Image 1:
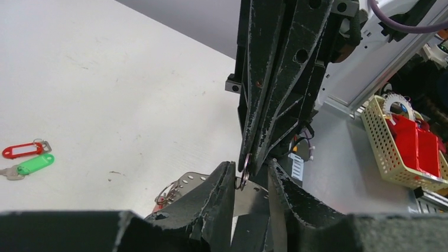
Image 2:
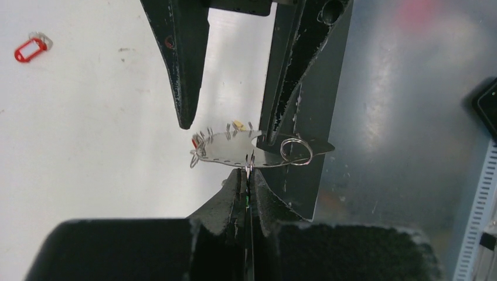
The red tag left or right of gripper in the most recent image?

left

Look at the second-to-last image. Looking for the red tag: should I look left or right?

left

